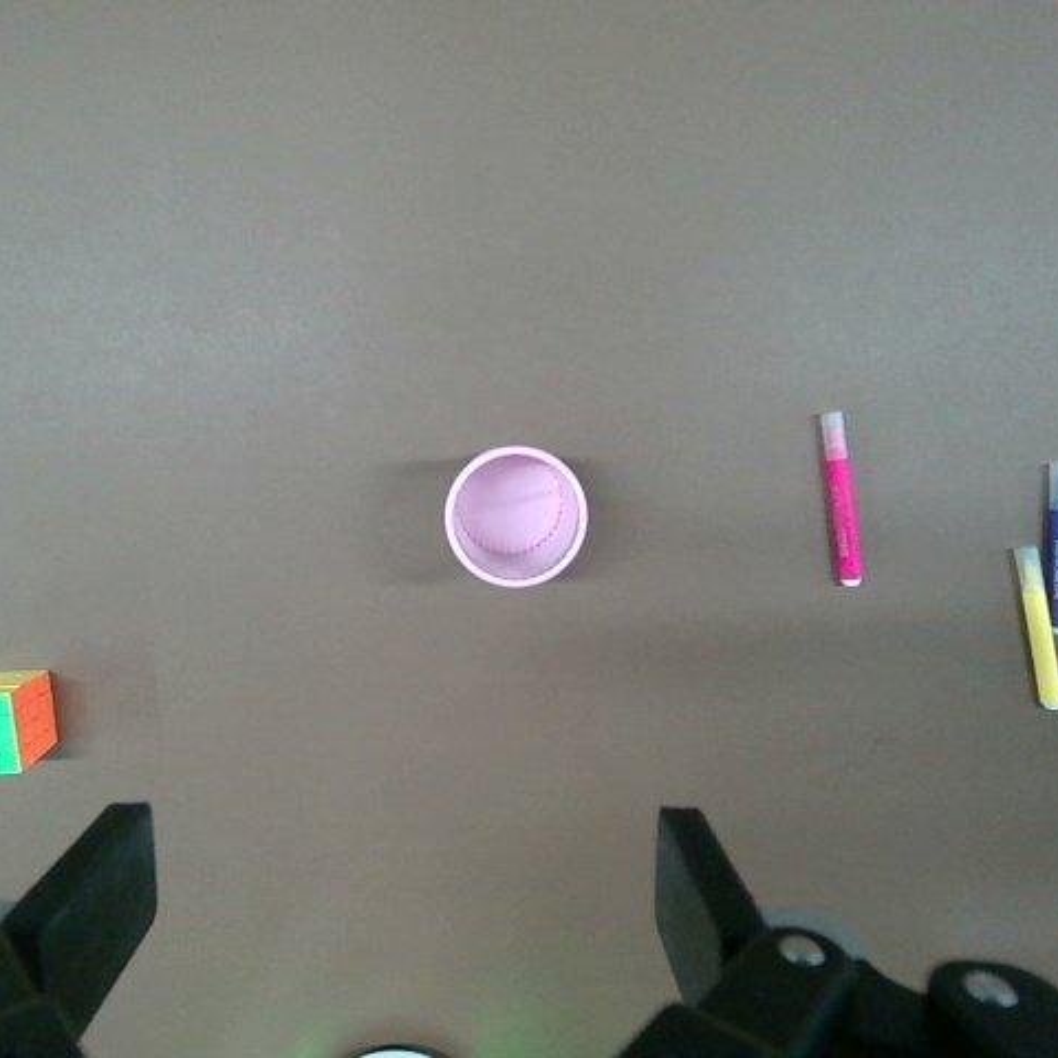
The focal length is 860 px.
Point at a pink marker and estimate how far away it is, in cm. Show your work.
Pixel: (834, 424)
Endpoints: (828, 412), (852, 585)
Size in the image = sqrt((852 - 828)**2 + (585 - 412)**2) = 175 px
Actual size ~ 13.1 cm
Depth = focal length * actual size / size in the image = 860 * 13.1 / 175 = 64.4 cm
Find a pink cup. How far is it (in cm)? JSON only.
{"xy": [514, 508], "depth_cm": 63.7}
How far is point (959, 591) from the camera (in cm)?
65.1
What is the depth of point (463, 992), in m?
0.698
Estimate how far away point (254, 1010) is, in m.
0.700
